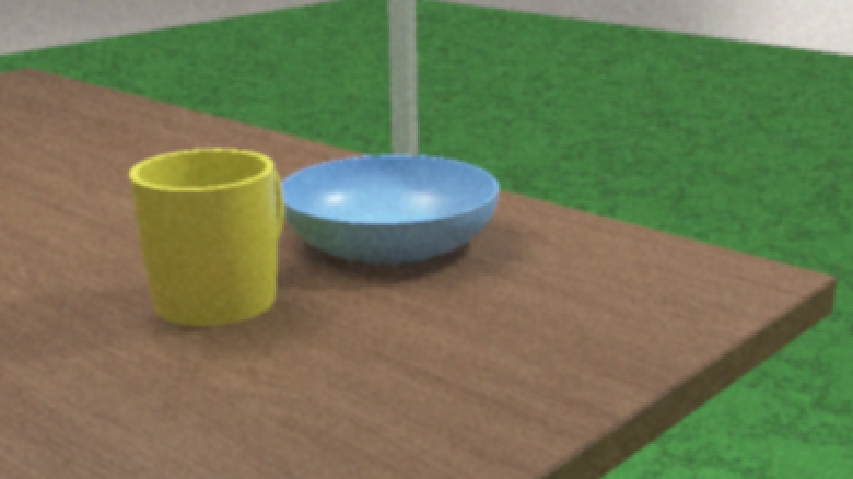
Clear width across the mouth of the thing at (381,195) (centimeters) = 16.4
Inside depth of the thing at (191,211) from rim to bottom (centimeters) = 8.6
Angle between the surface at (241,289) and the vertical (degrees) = 5
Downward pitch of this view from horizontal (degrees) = 20
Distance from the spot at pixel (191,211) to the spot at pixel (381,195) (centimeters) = 25.9
